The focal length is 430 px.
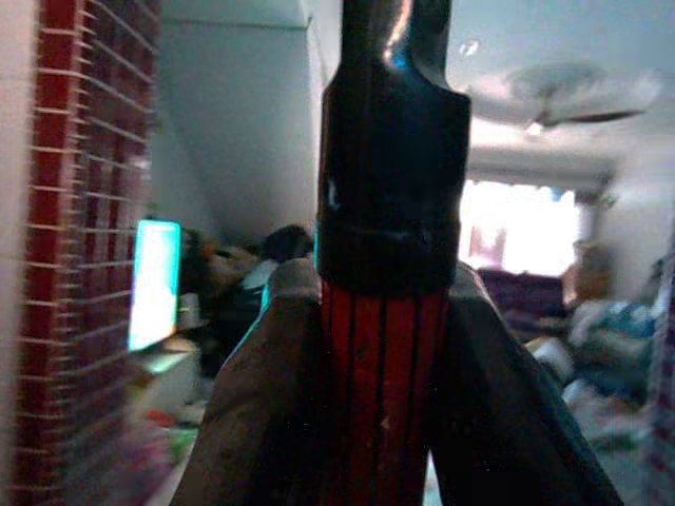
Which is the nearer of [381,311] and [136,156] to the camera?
[381,311]

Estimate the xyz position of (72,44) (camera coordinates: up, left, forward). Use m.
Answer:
(0.268, 0.349, 0.555)

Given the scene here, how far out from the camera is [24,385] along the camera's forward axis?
564 mm

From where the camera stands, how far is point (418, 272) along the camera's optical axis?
60 millimetres

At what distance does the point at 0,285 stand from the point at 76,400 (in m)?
0.184

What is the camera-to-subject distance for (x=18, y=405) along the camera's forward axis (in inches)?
22.46

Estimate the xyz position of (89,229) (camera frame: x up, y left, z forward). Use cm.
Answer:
(3.0, 34.9, 59.2)

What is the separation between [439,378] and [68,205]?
61.8 centimetres

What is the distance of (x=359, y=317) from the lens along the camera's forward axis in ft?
0.207

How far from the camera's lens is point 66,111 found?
558 mm

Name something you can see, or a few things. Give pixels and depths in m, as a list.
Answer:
- red brick wall (90, 211): 0.593 m

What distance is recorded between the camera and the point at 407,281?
6.0cm

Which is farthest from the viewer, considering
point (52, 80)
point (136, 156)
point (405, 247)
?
point (136, 156)

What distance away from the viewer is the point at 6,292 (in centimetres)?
55.7

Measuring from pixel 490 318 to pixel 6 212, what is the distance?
0.673 meters

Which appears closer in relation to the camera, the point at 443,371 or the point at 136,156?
the point at 443,371

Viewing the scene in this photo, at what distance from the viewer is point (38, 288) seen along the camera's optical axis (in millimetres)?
551
